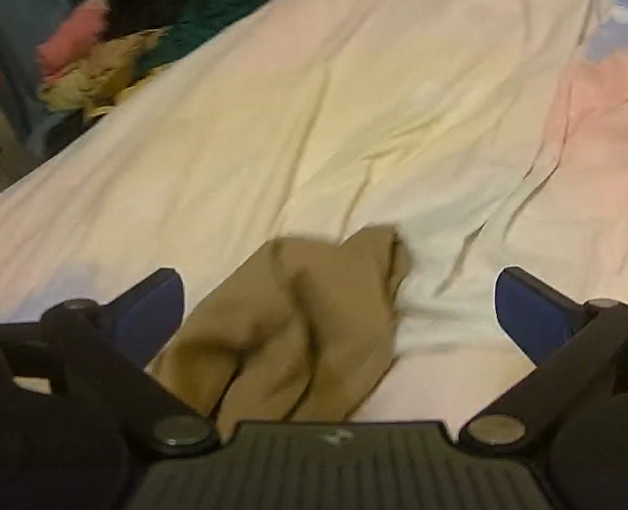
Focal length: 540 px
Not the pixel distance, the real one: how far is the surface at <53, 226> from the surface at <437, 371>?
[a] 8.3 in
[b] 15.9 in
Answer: b
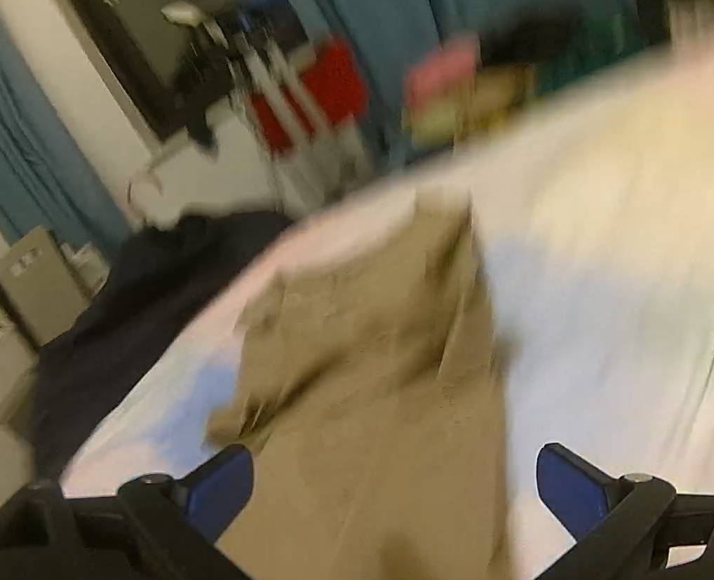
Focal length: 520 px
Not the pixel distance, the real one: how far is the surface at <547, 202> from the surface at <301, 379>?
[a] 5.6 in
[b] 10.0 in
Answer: b
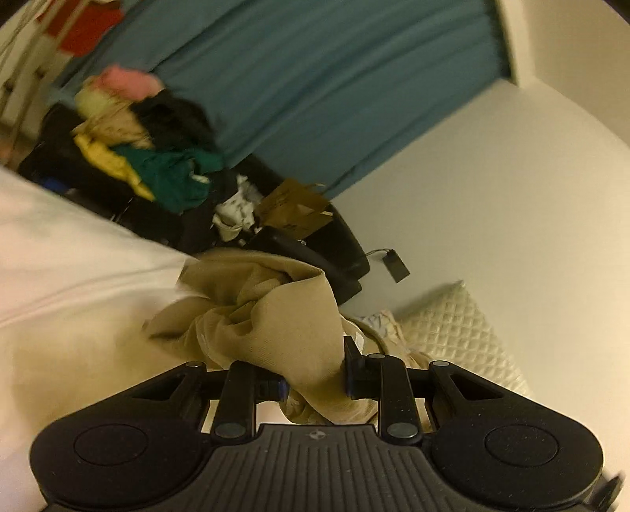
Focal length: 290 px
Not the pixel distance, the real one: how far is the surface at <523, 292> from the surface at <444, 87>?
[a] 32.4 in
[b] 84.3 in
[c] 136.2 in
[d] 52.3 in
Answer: d
